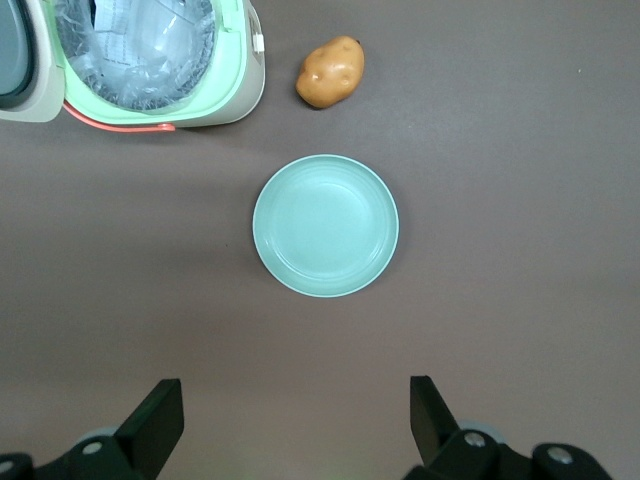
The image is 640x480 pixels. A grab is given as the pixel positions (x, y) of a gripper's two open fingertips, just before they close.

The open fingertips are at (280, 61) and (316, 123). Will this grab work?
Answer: No

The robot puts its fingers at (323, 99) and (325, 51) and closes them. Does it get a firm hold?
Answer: No

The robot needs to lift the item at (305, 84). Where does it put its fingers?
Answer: [[314, 42], [347, 107]]

